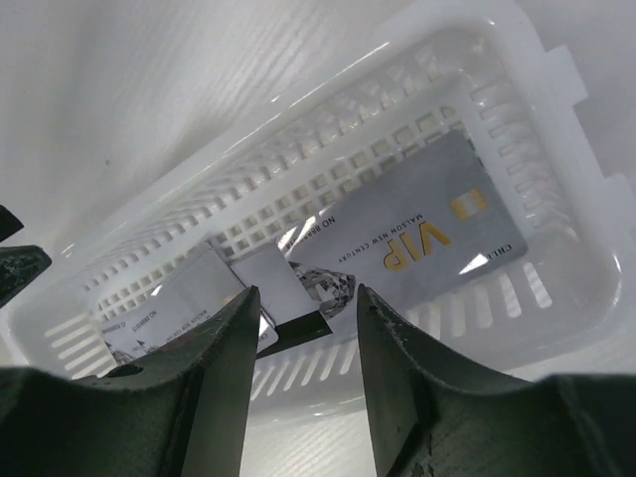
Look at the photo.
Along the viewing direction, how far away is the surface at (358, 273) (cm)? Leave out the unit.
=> 16.1
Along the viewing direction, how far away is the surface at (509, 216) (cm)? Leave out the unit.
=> 13.7
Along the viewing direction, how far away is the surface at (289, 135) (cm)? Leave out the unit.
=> 16.1
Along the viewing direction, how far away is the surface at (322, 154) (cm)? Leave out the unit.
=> 15.7
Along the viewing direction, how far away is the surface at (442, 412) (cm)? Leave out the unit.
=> 5.3
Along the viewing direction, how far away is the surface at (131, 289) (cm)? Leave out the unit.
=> 21.9
